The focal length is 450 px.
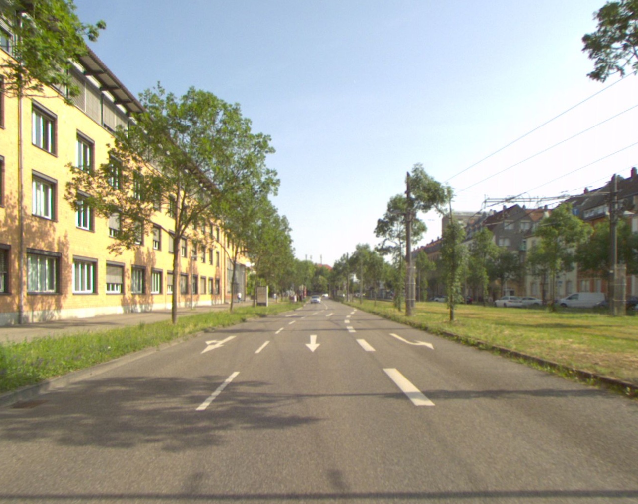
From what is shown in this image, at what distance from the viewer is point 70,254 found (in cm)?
2284

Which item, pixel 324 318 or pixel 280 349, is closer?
pixel 280 349

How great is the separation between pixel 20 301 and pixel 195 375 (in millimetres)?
13843

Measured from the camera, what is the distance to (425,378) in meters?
8.35

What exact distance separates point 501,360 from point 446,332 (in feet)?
17.8

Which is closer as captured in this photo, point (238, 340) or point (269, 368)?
point (269, 368)

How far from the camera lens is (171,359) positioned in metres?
11.7

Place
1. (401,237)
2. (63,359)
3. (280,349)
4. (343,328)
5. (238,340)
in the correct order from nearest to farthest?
1. (63,359)
2. (280,349)
3. (238,340)
4. (343,328)
5. (401,237)

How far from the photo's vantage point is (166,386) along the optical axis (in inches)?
324

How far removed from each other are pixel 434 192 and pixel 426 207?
0.69 meters

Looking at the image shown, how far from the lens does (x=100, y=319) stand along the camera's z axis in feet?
77.4

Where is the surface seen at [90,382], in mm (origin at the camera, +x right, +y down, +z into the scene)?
(-4591, 2619, 8729)

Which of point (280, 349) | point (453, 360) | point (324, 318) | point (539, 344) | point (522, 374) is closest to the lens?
point (522, 374)

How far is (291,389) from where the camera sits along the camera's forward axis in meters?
7.77

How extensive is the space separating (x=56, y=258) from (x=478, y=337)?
772 inches

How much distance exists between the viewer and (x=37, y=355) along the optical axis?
31.9 feet

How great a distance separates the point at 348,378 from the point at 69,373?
5.42 metres

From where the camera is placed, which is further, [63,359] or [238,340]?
[238,340]

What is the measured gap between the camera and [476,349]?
39.1 ft

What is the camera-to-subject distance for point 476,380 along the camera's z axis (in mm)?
8008

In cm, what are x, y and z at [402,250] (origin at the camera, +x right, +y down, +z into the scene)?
(587, -3, 3241)

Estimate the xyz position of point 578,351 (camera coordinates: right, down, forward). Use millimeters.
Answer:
(5945, 2303, 10318)

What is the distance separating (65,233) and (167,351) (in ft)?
42.1
